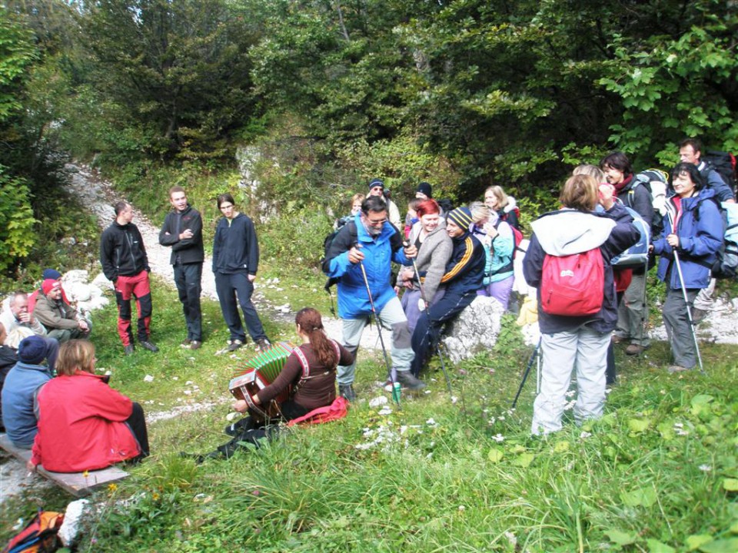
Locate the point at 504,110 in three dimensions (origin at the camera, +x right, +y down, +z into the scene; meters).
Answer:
(2.33, -2.84, 9.48)

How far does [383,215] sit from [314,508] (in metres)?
3.02

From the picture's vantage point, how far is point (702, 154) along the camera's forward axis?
7.24 meters

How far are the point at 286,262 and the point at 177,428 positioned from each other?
6.90m

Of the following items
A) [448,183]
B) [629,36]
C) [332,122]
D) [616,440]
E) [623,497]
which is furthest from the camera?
[332,122]

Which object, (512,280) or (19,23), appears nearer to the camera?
(512,280)

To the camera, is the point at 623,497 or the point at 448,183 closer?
the point at 623,497

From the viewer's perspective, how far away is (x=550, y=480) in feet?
10.0

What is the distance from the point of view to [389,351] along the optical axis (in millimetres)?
7824

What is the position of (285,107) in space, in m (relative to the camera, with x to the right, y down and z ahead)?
(-2.45, -4.99, 16.28)

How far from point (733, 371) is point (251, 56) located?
538 inches

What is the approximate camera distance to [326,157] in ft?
47.9

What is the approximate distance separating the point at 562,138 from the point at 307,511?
9013 millimetres

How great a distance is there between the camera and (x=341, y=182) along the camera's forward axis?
1349cm

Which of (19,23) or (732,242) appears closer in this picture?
(732,242)

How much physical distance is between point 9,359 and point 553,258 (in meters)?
5.27

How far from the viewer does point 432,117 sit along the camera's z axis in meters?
11.1

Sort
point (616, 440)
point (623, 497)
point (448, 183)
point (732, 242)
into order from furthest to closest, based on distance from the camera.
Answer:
1. point (448, 183)
2. point (732, 242)
3. point (616, 440)
4. point (623, 497)

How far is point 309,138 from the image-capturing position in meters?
15.2

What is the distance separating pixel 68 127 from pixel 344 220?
10671mm

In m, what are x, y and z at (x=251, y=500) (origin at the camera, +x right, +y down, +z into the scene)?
(-0.75, 1.44, 3.54)

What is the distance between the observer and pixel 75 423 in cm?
429

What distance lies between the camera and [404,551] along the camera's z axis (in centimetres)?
290
